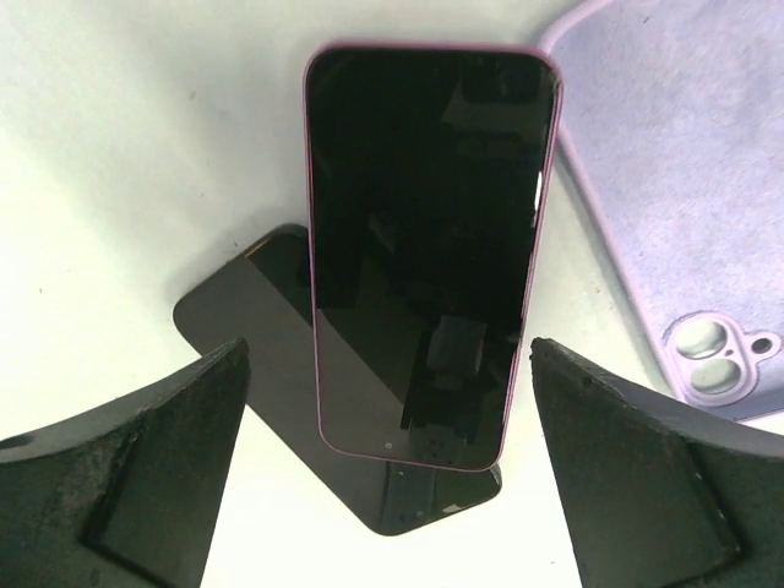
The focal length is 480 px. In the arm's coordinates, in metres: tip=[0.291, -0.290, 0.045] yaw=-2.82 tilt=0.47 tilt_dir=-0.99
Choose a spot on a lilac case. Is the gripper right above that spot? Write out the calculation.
Lilac case: pixel (670, 137)
Spot straight below the gripper: (396, 331)
Gap right in the picture ~ 0.079 m
Gap up in the picture ~ 0.062 m
Picture right, in the arm's axes = (cos(yaw), sin(yaw)) = (cos(-2.82), sin(-2.82)) = (-0.949, -0.316)
Picture up, in the arm's axes = (-sin(yaw), cos(yaw)) = (0.316, -0.949)
Move = gap right * picture right + gap up * picture up = 0.079 * (-0.949, -0.316) + 0.062 * (0.316, -0.949) = (-0.055, -0.084) m
Goal = tip + move = (0.291, -0.290) + (-0.055, -0.084) = (0.236, -0.374) m
Distance to move = sqrt((-0.055)**2 + (-0.084)**2) = 0.100 m
Lined up (within 0.02 m)? 0.100 >= 0.02, so no
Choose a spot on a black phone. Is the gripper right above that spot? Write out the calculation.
Black phone: pixel (431, 137)
Spot straight below the gripper: (396, 331)
Gap right in the picture ~ 0.010 m
Gap up in the picture ~ 0.063 m
Picture right, in the arm's axes = (cos(yaw), sin(yaw)) = (cos(-2.82), sin(-2.82)) = (-0.949, -0.316)
Picture up, in the arm's axes = (-sin(yaw), cos(yaw)) = (0.316, -0.949)
Move = gap right * picture right + gap up * picture up = 0.010 * (-0.949, -0.316) + 0.063 * (0.316, -0.949) = (0.010, -0.063) m
Goal = tip + move = (0.291, -0.290) + (0.010, -0.063) = (0.301, -0.353) m
Distance to move = sqrt(0.010**2 + (-0.063)**2) = 0.064 m
Lined up (within 0.02 m)? 0.064 >= 0.02, so no
